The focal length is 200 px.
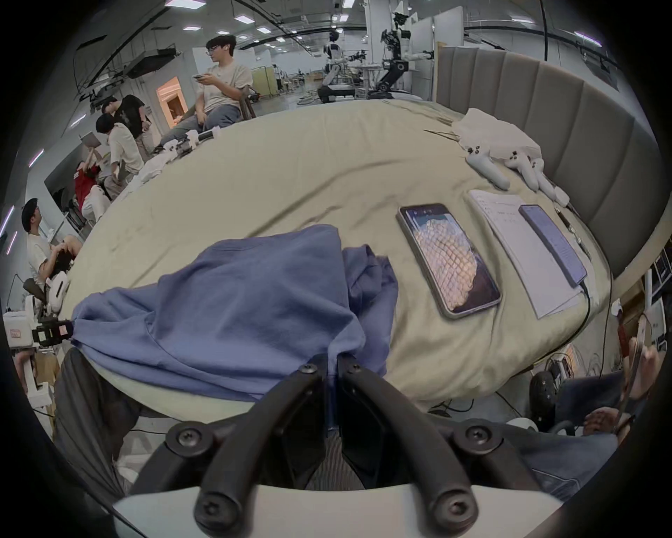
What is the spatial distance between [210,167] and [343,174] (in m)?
0.389

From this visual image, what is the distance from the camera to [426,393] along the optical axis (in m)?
0.125

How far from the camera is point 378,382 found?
0.237 feet

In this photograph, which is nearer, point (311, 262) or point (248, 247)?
point (311, 262)

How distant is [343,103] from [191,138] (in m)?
0.744

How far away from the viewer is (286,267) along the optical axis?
5.65 inches

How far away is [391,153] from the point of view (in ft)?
1.119

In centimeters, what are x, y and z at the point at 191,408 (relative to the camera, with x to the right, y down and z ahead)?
(-13.6, 13.0, 12.3)

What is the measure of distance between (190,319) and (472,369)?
252mm

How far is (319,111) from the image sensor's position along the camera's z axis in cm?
64.7

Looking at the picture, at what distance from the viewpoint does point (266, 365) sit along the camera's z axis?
0.404 feet

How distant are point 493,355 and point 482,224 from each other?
173 mm

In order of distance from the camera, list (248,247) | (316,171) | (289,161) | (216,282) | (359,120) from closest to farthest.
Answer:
(216,282) < (248,247) < (316,171) < (289,161) < (359,120)

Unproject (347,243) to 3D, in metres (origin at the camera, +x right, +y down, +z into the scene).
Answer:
(0.012, -0.029, 0.222)

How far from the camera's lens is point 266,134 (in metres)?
0.515

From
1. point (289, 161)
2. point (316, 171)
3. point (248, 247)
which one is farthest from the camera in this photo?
point (289, 161)

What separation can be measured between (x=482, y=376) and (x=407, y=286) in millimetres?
110

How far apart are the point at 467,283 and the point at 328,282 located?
0.464ft

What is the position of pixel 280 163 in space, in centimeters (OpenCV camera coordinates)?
(-11.4, -21.6, 35.8)

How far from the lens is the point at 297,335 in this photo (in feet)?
0.431

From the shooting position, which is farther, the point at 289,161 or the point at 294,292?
the point at 289,161

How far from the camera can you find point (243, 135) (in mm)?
570
